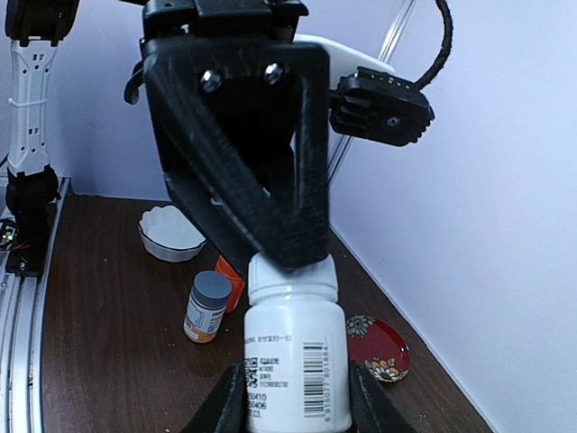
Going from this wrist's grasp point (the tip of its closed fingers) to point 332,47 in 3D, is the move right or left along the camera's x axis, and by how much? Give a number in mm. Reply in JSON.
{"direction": "right", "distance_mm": 18}

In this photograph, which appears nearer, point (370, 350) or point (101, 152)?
point (370, 350)

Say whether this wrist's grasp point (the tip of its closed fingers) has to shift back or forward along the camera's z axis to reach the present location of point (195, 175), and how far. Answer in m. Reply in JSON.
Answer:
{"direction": "forward", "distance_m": 0.042}

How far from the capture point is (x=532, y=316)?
441mm

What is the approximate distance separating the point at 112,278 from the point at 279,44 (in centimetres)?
48.4

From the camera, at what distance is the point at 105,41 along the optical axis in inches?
18.54

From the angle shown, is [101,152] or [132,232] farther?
[101,152]

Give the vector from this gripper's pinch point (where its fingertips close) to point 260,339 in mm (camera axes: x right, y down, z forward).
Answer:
(-11, -20, -13)

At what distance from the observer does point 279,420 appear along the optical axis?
0.066 metres

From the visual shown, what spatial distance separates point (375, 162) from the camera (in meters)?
0.812

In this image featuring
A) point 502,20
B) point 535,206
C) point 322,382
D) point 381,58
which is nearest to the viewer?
point 322,382

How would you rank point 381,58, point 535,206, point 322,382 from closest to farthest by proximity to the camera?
point 322,382 < point 535,206 < point 381,58

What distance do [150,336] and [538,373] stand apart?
697mm

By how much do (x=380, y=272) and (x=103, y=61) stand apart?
82.1 cm

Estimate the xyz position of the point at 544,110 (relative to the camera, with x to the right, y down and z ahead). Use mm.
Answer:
(505, -208, 445)

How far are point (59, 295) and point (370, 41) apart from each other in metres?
0.911

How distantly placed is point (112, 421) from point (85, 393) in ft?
0.163

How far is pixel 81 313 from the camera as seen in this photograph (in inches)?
14.19

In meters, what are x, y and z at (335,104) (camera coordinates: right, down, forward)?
(0.022, -0.056, 0.147)

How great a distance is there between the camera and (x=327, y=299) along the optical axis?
88 millimetres

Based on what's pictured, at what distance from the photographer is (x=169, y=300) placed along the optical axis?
0.460m

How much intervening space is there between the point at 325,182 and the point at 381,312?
0.623 metres

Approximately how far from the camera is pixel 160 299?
454mm

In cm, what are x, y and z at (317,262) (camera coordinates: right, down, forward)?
(0.7, 1.4, 8.9)

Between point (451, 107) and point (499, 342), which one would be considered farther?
point (451, 107)

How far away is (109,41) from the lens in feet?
1.562

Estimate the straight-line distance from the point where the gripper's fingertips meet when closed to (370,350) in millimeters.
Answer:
496
